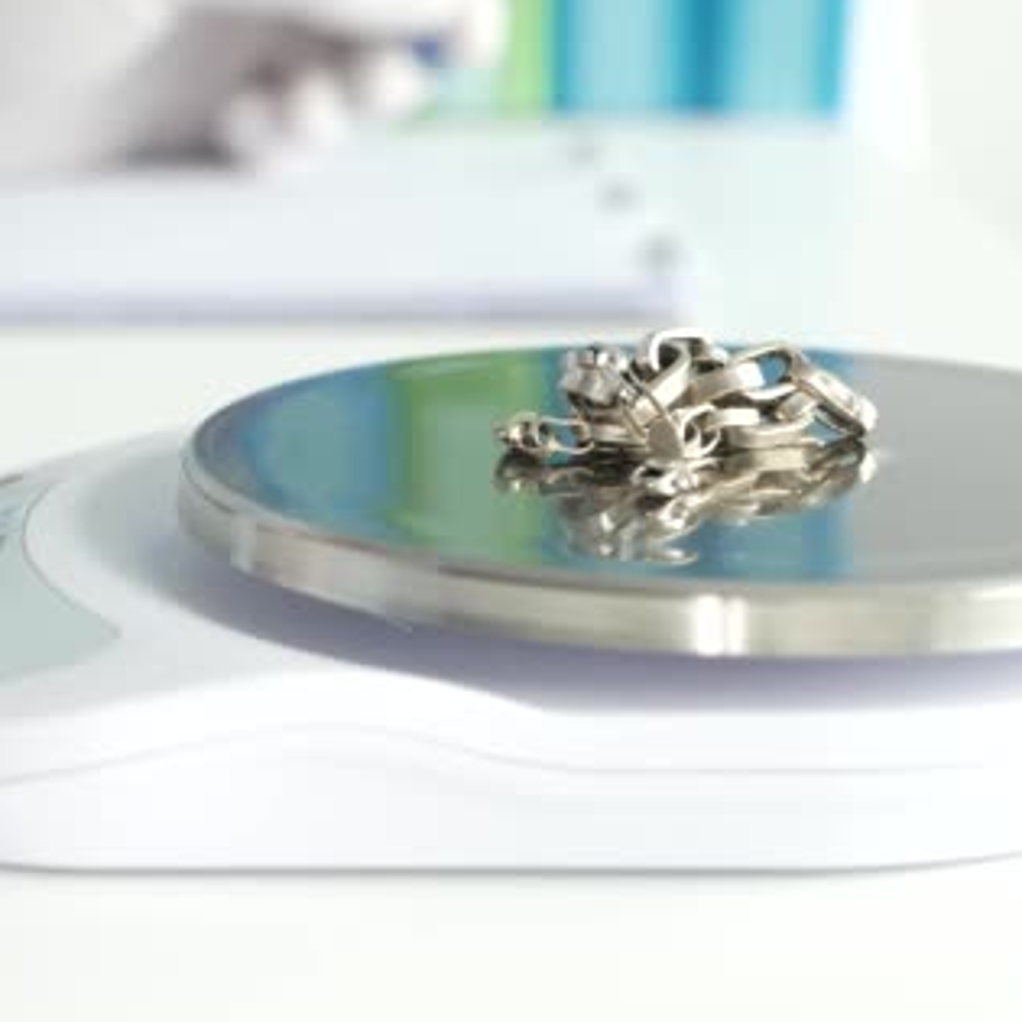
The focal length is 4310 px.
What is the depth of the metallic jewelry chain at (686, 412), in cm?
63.9
